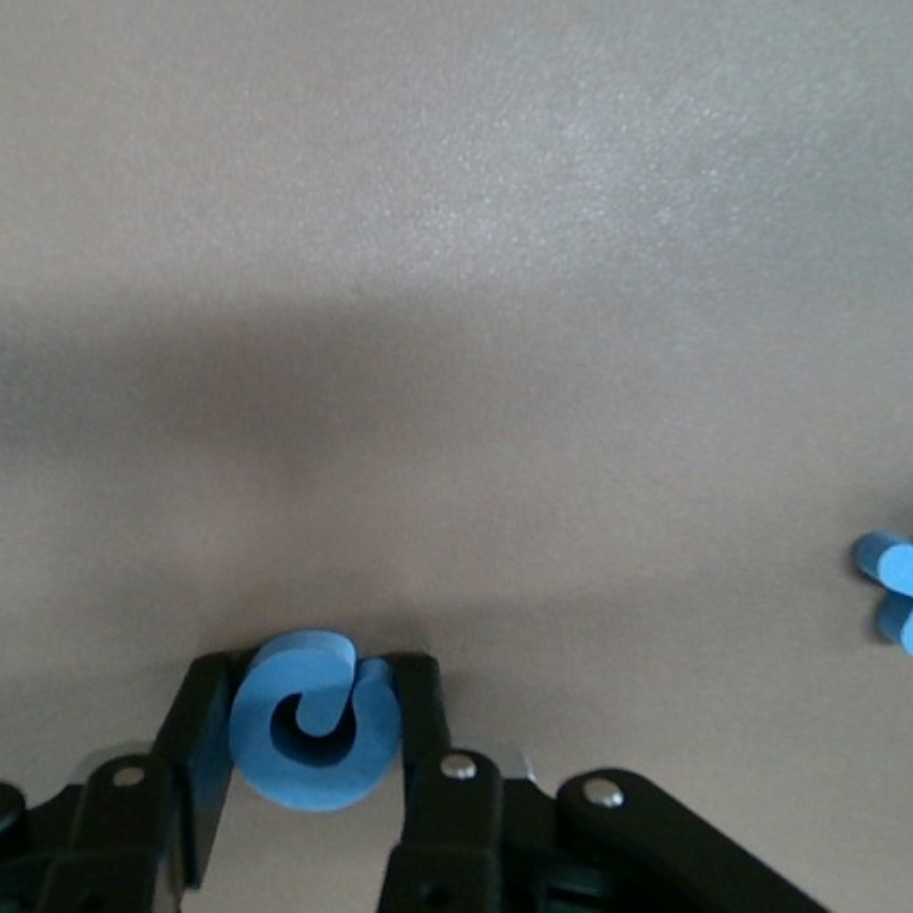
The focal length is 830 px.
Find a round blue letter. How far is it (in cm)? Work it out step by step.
Position in the image: (311, 727)
Endpoints: (313, 631), (313, 811)
Apparent span = 811 - 631 = 180 px
Actual span ~ 3.3 cm
Depth = focal length * actual span / apparent span = 830 * 3.3 / 180 = 15.2 cm
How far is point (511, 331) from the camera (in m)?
0.146
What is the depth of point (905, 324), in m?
0.146
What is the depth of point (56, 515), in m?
0.150
